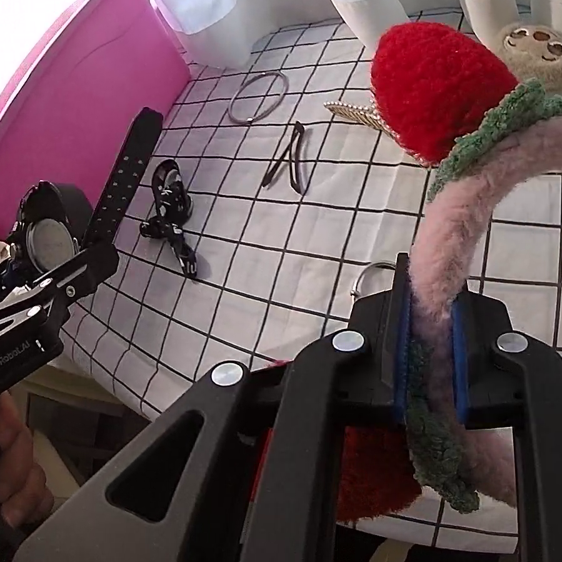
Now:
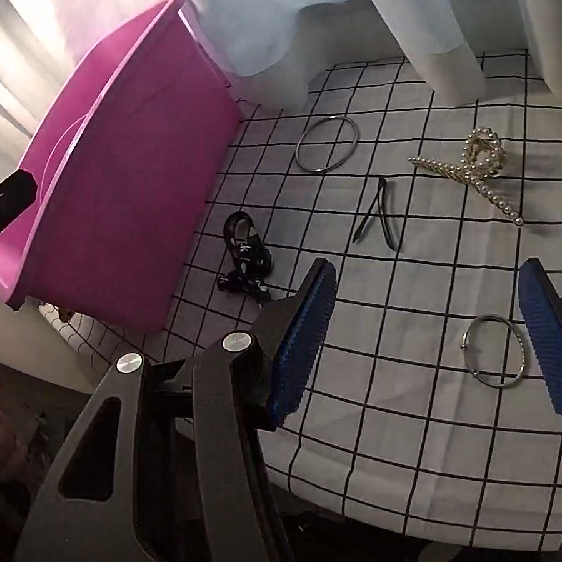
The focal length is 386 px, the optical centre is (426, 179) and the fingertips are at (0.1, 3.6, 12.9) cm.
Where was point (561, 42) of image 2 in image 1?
out of view
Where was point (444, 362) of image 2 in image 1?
[334, 310]
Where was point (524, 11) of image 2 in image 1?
out of view
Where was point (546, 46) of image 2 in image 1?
out of view
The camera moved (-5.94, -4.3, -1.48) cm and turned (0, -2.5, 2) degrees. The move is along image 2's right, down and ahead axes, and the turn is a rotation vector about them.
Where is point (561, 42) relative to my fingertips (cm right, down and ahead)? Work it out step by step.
In image 1: out of view, so can't triangulate
Estimated depth ≈ 28.3 cm
Right of the camera ≈ 10.9 cm
Down from the camera ≈ -11.0 cm
Offset = (right, down, depth) − fingertips = (10.9, -11.0, 28.3) − (0.1, 3.6, 12.9) = (10.8, -14.6, 15.4) cm
Between the fingers? no
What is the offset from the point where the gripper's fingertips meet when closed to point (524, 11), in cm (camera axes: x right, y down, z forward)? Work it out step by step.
In image 1: out of view, so can't triangulate
Estimated depth ≈ 29.5 cm
Right of the camera ≈ 8.2 cm
Down from the camera ≈ -14.1 cm
Offset = (right, down, depth) − fingertips = (8.2, -14.1, 29.5) − (0.1, 3.6, 12.9) = (8.1, -17.7, 16.6) cm
Between the fingers? no
